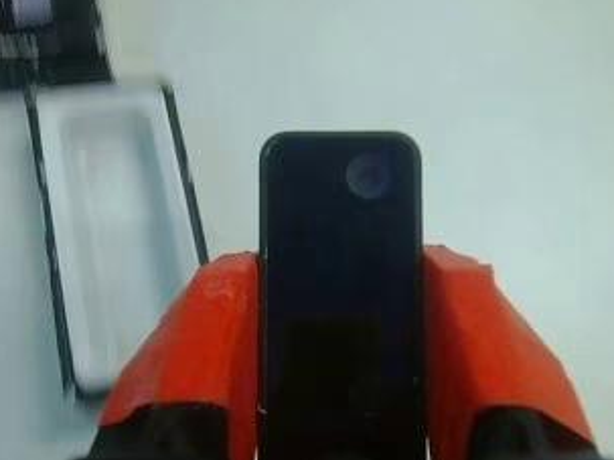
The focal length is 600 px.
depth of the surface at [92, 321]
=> 7.3 inches
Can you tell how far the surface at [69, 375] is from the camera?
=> 7.0 inches
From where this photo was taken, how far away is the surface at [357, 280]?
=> 4.3 inches
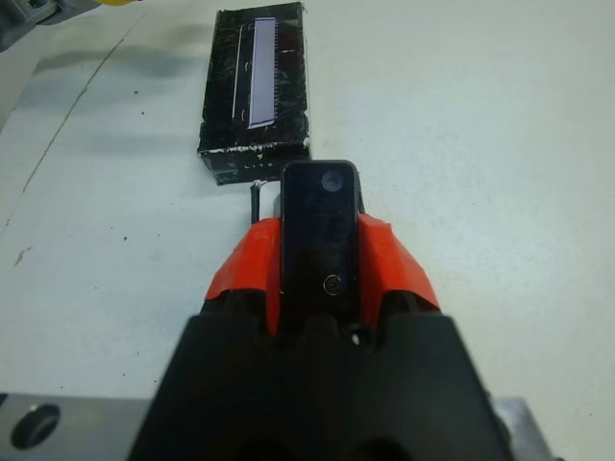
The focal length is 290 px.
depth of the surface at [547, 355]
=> 4.5 inches
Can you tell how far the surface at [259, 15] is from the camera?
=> 6.9 inches
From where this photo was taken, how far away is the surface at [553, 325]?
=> 4.6 inches
